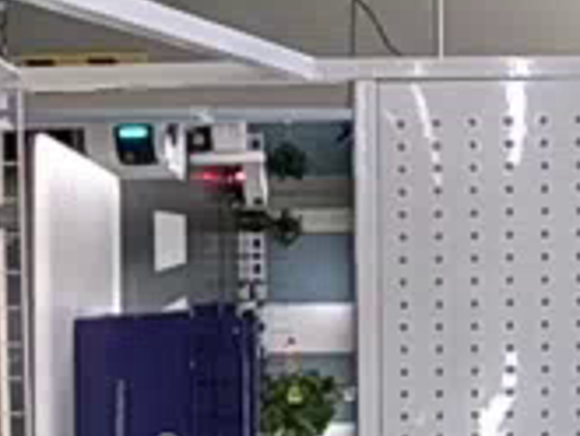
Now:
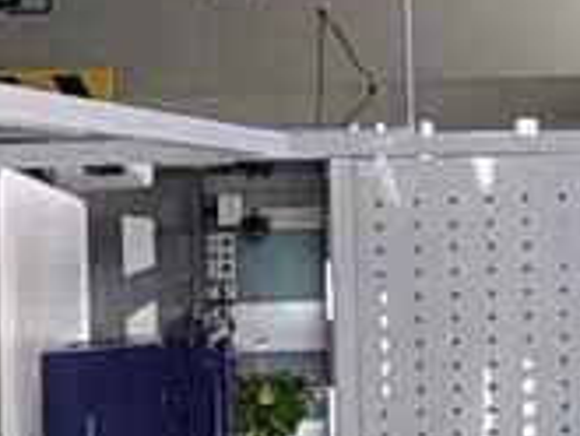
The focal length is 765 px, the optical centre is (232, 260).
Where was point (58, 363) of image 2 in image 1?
[89, 330]
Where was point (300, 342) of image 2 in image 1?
[329, 344]
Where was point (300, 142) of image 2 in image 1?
[327, 65]
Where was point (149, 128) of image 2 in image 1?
[184, 29]
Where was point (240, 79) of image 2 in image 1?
hidden
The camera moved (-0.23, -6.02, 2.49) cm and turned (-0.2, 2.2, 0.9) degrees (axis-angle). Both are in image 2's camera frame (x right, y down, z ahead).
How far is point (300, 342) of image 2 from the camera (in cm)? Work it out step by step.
In image 1: (329, 344)
Lens distortion: small
Without the rotation = (329, 344) rotated by (0.2, -2.2, -0.9) degrees = (301, 340)
Disparity in y = 340 − 342 = -2 px, too small to triangulate
Depth ≈ 1097.6 cm
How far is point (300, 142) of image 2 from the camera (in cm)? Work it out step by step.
In image 1: (327, 65)
Lens distortion: small
Without the rotation = (327, 65) rotated by (0.2, -2.2, -0.9) degrees = (294, 62)
Disparity in y = 62 − 142 = -80 px
Pixels from centre = 62 − 260 = -198 px
Depth = (focal length × move down − pixels from centre × move ahead) ÷ disparity = (765 × (-6.02) − (-198) × 2.49) ÷ (-80) = (-4605.3 − (-493.02)) ÷ (-80) = -4112.28 ÷ (-80) = 51.4 cm
